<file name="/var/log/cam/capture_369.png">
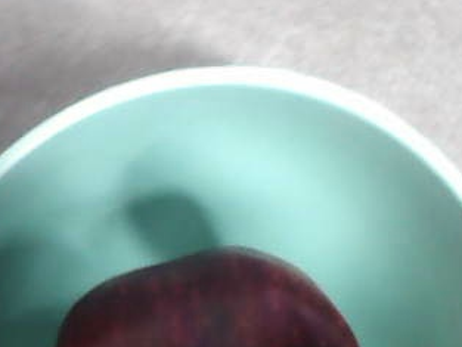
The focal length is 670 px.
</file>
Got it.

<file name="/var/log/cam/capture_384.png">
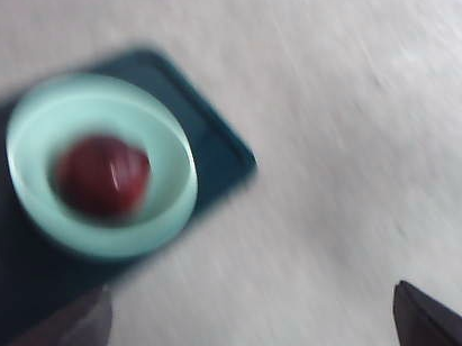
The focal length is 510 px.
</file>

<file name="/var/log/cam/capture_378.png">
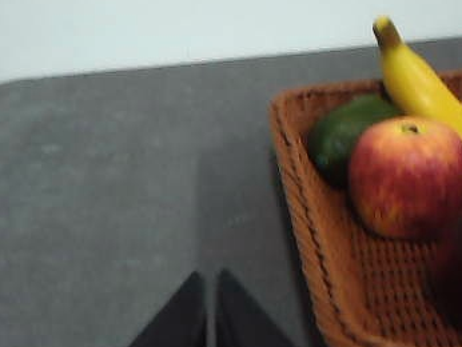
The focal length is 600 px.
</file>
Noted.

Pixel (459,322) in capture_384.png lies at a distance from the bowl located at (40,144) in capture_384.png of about 32cm.
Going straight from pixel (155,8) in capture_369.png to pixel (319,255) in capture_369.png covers 8cm.
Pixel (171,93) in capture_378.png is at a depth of 66cm.
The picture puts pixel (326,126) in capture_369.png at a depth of 14cm.
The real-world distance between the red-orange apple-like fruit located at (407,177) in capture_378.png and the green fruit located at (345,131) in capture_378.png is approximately 8cm.
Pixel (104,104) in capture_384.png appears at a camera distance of 39cm.
